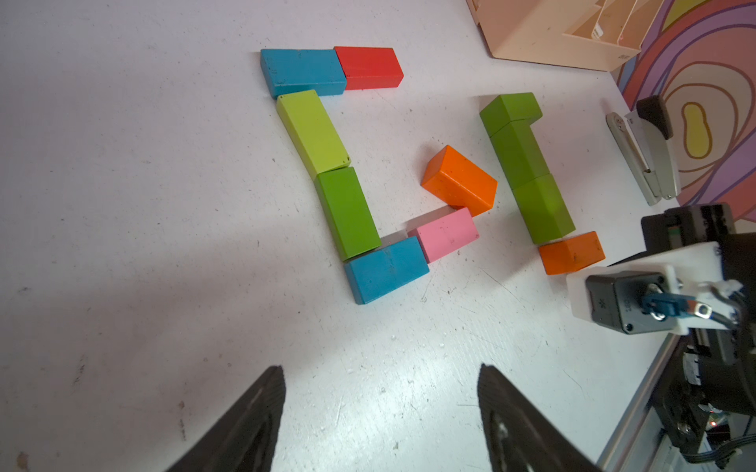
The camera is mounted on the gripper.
**Question:** What would you say the width of the light green block at [313, 135] is?
**Answer:** 1.3 inches.

**Question:** I need the length of the light green block at [313, 135].
**Answer:** 2.4 inches.

**Question:** Which one is more distant from the lens: the slanted orange block at [460, 179] or the light green block at [313, 135]?
**Answer:** The slanted orange block.

**Question:** Out of the pink block at [445, 233] and the stapler at [646, 159], which is closer in?
**Answer:** The pink block.

**Question:** Figure out whether the dark green block at [347, 212] or the red block at [367, 67] is nearer the camera.
**Answer:** The dark green block.

